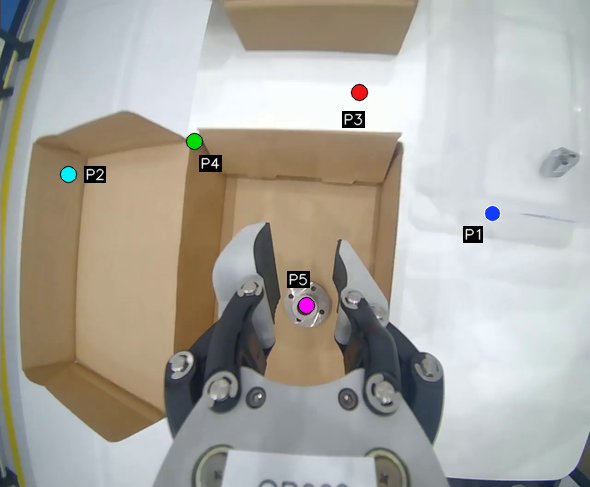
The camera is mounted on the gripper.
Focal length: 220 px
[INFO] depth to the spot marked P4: 0.228 meters
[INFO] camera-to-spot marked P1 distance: 0.244 meters
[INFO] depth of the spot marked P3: 0.264 meters
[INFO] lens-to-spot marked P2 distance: 0.268 meters
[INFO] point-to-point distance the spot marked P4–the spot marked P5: 0.222 meters
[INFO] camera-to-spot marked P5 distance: 0.270 meters
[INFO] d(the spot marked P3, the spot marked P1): 0.213 meters
